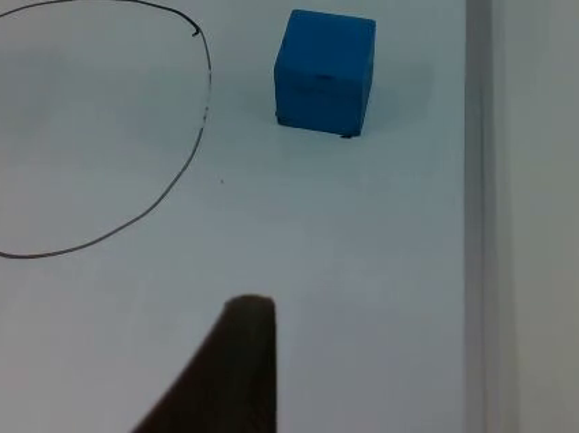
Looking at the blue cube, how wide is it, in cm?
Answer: 5.2
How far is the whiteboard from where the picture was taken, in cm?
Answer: 49.9
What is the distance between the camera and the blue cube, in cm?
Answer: 44.6
